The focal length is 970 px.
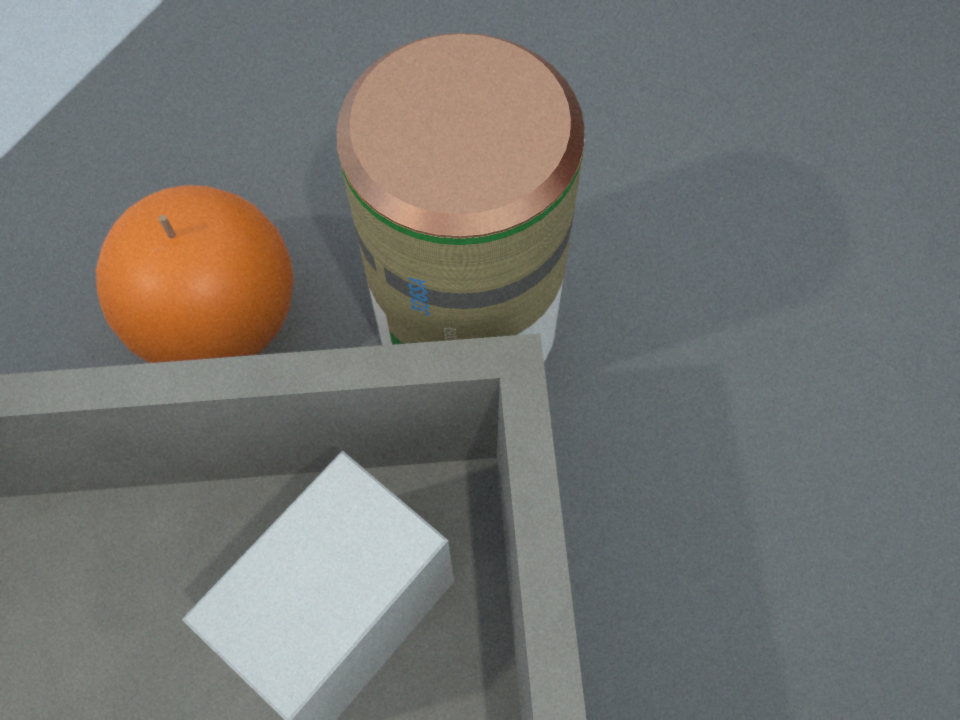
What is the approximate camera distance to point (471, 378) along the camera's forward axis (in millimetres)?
275

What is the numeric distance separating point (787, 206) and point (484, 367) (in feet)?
0.57

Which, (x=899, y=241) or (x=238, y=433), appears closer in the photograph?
(x=238, y=433)

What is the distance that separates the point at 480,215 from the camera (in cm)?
24.3

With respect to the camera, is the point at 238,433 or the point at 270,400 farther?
the point at 238,433

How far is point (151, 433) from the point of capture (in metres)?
0.29

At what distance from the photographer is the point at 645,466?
1.123 feet

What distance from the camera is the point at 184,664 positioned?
0.31m

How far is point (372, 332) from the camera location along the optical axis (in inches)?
14.34

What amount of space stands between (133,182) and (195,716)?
0.688 feet

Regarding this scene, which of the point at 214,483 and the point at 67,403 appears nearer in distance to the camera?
the point at 67,403

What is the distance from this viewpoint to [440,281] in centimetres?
26.7

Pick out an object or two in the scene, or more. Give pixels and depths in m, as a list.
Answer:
- can (462, 187): 0.245 m

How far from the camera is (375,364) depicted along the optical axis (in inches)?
10.90

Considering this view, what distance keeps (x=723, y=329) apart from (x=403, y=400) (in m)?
0.14

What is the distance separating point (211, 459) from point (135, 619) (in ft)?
0.19

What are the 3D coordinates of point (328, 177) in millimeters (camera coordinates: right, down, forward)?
(-61, -74, 393)

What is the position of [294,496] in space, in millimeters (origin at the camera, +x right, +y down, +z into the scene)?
(-64, 47, 335)
